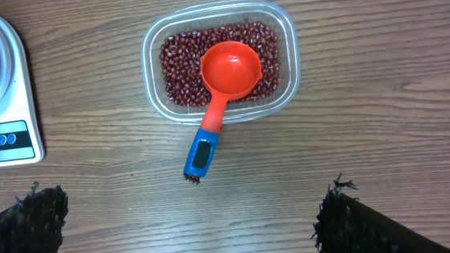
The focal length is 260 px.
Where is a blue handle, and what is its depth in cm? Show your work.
Location: (206, 138)
Opposite edges: (194, 175), (208, 132)
Apparent size = √((208 − 194)² + (175 − 132)²) = 45 px
True size ≈ 4.4 cm
Depth = focal length × true size / apparent size = 260 × 4.4 / 45 = 25.4 cm
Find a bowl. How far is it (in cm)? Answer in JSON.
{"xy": [210, 15], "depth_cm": 26.8}
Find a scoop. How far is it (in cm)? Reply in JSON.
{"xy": [231, 64], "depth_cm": 28.6}
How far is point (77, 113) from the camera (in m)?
0.365
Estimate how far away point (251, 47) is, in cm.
28.6
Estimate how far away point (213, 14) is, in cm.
26.6
